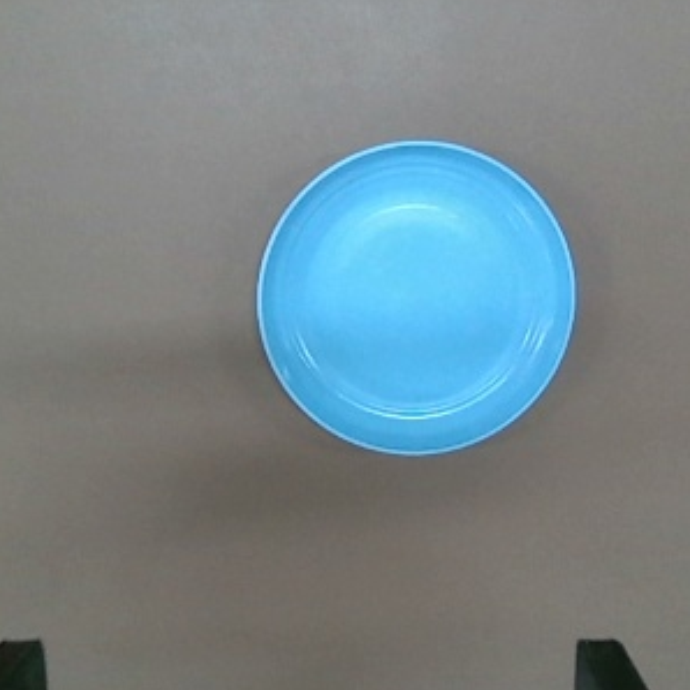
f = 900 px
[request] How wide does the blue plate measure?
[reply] 19.6 centimetres
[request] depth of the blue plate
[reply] 57.1 centimetres
